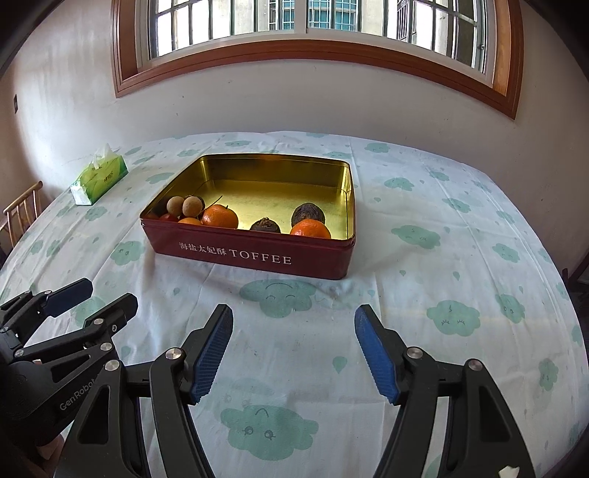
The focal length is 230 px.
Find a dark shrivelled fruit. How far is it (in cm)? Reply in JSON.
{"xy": [305, 211], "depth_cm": 25.2}
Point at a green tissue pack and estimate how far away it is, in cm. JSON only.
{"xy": [107, 168], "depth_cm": 35.5}
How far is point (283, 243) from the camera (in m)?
0.20
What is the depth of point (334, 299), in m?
0.20
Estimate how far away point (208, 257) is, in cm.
22.8
